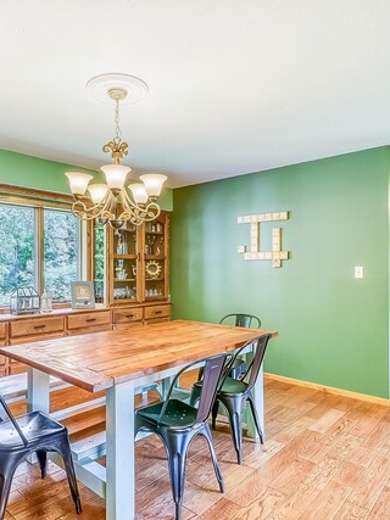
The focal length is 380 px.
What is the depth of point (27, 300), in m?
3.877
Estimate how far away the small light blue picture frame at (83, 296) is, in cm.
432.0
